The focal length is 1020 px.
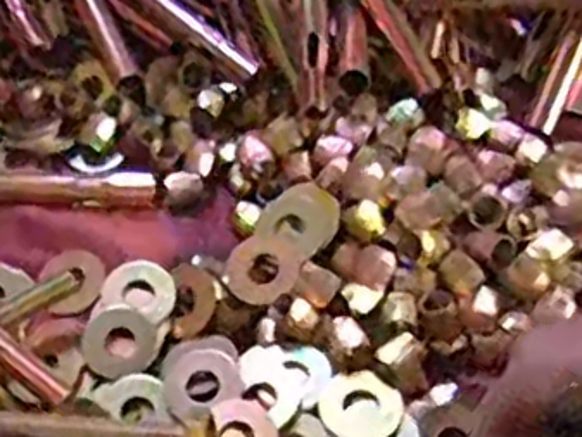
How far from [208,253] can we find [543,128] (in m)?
0.14

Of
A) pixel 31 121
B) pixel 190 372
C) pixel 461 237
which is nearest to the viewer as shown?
pixel 190 372

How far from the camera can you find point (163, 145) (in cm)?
37.1

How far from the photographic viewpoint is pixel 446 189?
0.35 meters

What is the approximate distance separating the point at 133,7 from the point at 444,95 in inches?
4.87

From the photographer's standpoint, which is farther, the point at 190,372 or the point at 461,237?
the point at 461,237

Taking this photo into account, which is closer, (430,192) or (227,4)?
(430,192)

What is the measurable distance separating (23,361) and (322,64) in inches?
5.78

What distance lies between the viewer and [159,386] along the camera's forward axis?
31.2 cm

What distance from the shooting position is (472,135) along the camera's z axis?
38.2 cm

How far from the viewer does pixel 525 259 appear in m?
0.33

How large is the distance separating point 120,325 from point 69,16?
0.448 feet

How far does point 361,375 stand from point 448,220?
0.07 metres

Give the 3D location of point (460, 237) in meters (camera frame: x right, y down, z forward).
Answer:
(0.055, 0.006, 0.341)

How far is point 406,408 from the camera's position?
0.997ft

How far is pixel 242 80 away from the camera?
0.37 m

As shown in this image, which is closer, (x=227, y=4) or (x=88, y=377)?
(x=88, y=377)

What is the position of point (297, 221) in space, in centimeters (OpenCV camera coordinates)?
(0.2, 0.1, 33.5)

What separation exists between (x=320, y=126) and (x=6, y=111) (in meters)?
0.12

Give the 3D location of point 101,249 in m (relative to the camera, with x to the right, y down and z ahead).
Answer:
(-0.065, 0.011, 0.343)

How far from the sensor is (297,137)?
1.181ft

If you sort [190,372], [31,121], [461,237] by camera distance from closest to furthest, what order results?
[190,372], [461,237], [31,121]

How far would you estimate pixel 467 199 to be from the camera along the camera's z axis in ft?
1.15
